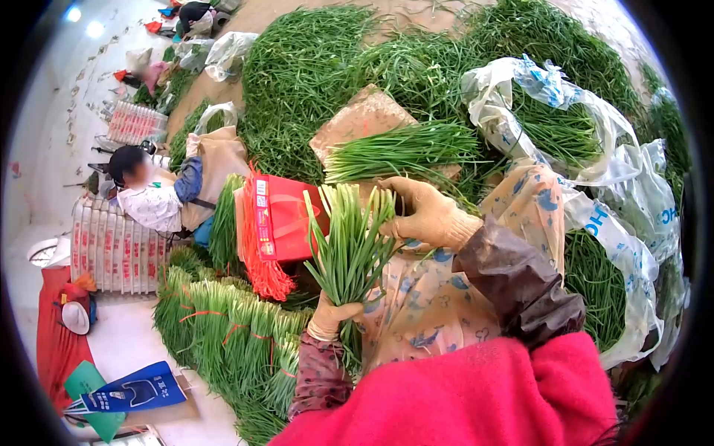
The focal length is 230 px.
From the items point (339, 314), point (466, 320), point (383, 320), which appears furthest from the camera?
point (383, 320)

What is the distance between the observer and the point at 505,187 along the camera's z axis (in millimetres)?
422

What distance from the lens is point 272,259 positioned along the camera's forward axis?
2.166 ft

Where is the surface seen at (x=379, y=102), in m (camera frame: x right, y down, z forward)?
(0.095, -0.401, 0.661)

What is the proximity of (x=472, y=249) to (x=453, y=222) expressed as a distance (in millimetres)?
41

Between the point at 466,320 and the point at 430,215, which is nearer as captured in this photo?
the point at 430,215

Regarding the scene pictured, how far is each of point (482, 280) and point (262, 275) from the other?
1.978 ft

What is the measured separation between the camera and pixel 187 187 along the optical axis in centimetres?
85.9

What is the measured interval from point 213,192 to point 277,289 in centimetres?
73.5

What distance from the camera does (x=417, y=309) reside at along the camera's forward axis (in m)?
0.410

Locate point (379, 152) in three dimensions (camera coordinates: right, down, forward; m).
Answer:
(0.081, -0.205, 0.620)

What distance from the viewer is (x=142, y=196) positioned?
0.726 m

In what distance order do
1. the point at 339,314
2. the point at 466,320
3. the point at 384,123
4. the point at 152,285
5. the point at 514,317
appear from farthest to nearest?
the point at 152,285 → the point at 384,123 → the point at 339,314 → the point at 466,320 → the point at 514,317

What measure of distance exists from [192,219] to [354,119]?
3.162 feet

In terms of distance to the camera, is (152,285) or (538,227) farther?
(152,285)

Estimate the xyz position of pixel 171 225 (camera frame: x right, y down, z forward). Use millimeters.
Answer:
(-940, -1, 929)

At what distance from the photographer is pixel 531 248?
235mm

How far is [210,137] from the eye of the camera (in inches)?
44.19

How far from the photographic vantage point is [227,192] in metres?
0.861

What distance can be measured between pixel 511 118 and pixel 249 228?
0.900m

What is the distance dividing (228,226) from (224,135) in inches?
25.75

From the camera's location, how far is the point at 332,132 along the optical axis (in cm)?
73.9
